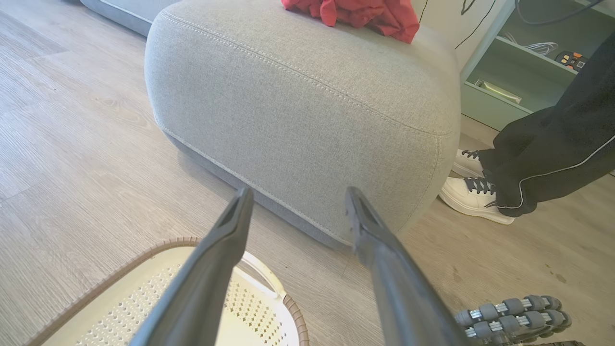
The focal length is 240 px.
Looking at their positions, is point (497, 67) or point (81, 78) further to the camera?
point (497, 67)

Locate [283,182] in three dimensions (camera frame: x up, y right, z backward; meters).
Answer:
(-0.029, -0.038, -0.397)

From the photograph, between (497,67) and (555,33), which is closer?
(555,33)

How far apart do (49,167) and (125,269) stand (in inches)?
17.16

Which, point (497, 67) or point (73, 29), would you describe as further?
point (497, 67)

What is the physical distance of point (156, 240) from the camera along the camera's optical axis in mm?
439

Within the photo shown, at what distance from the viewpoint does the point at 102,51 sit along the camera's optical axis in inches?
35.03

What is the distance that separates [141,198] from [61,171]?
0.608 ft

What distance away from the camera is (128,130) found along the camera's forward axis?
0.626 metres

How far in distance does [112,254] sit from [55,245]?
97 mm

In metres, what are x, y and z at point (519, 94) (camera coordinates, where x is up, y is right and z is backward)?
(0.420, 1.265, -1.346)

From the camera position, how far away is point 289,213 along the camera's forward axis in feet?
1.461

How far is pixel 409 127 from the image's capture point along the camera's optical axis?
294 mm

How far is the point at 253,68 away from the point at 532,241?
0.985 meters

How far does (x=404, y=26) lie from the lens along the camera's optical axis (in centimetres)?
43.8

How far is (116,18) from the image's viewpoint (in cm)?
102.1

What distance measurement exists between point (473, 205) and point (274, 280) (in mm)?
718

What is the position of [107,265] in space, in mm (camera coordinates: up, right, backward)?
(-170, -337, -389)

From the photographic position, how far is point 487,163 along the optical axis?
796mm

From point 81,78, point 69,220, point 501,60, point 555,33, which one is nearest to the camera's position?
point 69,220

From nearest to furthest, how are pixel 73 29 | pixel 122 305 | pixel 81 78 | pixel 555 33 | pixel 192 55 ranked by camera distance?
pixel 122 305 < pixel 192 55 < pixel 81 78 < pixel 73 29 < pixel 555 33

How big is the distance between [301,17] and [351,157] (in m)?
0.275

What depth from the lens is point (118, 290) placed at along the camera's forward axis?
0.858 feet
